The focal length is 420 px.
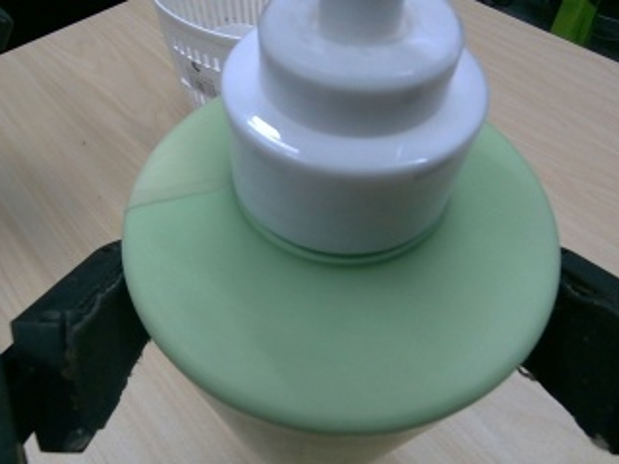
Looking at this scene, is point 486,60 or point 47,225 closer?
point 47,225

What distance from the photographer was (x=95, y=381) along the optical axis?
6.7cm

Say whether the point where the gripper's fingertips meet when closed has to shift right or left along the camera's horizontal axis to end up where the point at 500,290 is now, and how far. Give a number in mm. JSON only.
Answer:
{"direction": "right", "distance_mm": 27}

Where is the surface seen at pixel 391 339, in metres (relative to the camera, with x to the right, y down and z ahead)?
(0.012, 0.016, 0.063)

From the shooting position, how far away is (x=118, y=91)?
373mm

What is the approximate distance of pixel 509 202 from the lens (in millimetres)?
79

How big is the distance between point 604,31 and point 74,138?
6.007ft

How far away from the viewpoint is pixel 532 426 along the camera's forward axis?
226 millimetres

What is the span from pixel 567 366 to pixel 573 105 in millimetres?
373

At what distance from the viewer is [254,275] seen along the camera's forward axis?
67 mm

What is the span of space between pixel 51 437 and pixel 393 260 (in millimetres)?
62

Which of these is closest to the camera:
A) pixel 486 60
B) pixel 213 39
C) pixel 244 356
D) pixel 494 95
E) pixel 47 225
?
pixel 244 356

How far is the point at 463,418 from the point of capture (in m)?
0.23

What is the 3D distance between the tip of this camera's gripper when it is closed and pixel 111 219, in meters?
0.23

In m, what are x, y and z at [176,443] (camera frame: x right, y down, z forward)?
(-0.069, 0.110, 0.215)

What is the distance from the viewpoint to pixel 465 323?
0.07 metres

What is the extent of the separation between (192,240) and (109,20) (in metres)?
0.47

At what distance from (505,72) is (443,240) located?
392mm

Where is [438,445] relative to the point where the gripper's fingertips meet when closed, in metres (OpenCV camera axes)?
(0.063, 0.104, 0.107)

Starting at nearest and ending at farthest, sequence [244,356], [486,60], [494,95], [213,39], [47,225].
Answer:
[244,356]
[213,39]
[47,225]
[494,95]
[486,60]

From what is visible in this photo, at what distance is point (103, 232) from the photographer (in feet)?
0.94

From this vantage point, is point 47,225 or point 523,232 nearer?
point 523,232

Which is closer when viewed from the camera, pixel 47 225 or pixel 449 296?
pixel 449 296

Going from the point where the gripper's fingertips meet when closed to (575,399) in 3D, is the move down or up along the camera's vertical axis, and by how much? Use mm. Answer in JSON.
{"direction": "down", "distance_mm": 23}

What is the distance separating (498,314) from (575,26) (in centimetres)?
137.4

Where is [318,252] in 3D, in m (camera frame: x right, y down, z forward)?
(0.001, 0.003, 0.067)

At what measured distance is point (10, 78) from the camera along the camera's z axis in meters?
0.38
